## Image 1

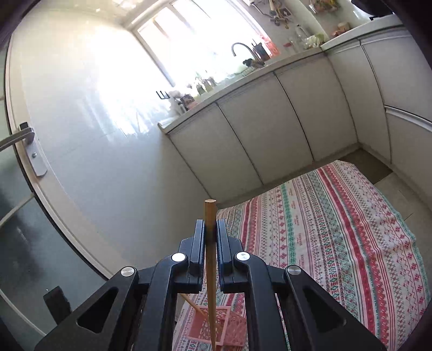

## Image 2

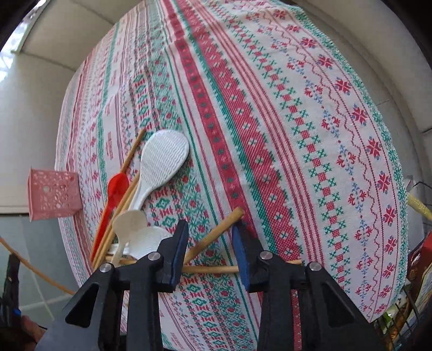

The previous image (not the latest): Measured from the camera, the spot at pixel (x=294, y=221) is 17 inches away.
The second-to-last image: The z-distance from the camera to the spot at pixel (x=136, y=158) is 30 inches.
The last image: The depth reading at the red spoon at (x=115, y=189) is 7 inches.
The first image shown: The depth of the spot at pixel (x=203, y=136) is 41 inches.
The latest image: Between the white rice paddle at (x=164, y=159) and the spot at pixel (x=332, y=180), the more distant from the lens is the white rice paddle at (x=164, y=159).
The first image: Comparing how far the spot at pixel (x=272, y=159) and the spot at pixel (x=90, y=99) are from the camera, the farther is the spot at pixel (x=272, y=159).
